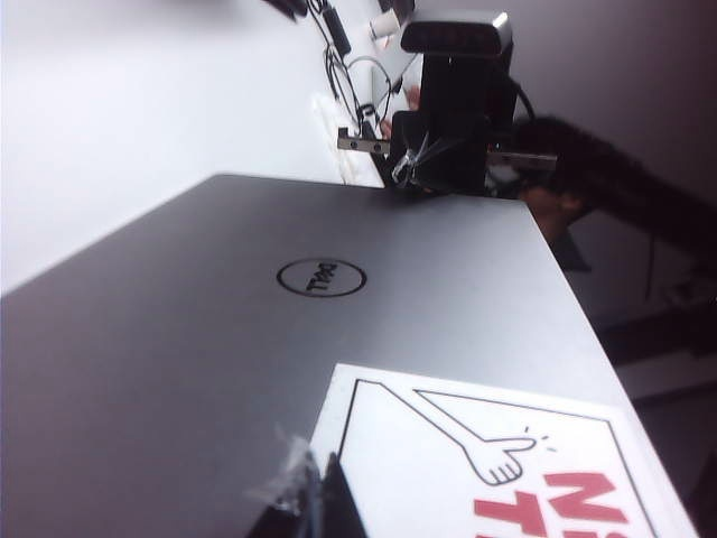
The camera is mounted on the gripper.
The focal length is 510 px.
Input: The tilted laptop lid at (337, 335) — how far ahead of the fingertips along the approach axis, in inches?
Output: around 2.8 in
